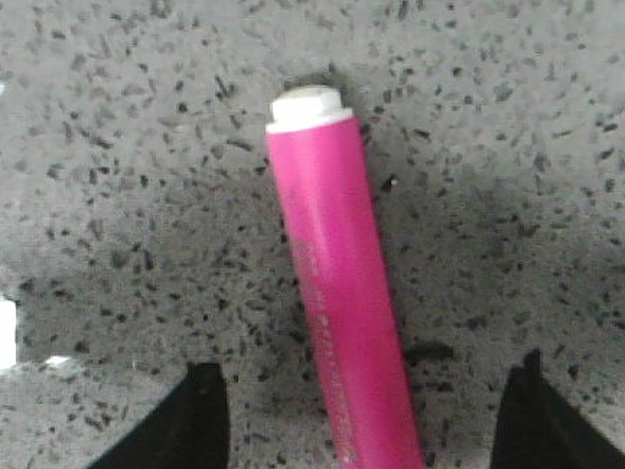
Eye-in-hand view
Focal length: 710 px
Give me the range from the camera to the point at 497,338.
5.4 inches

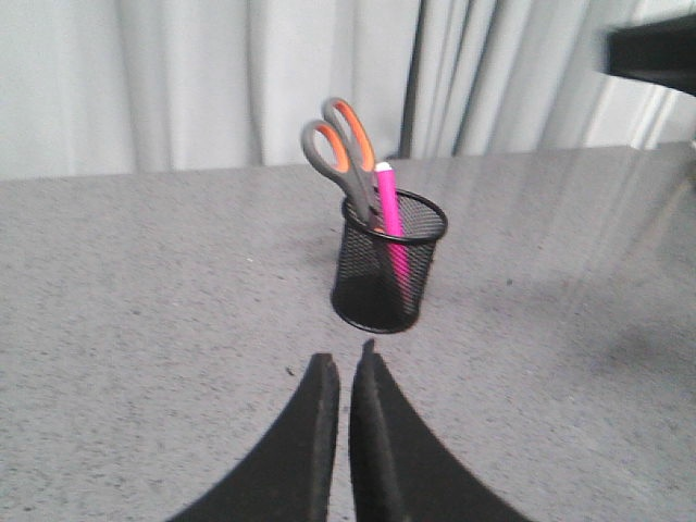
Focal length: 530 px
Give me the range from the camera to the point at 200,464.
12.8 inches

